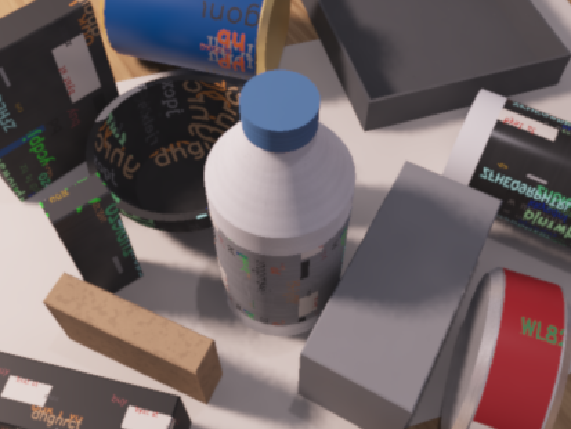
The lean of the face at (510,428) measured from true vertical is 34°.
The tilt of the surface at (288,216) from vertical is 32°.
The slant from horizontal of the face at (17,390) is 0°.
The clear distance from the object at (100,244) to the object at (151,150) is 5 mm.
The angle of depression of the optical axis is 59°.
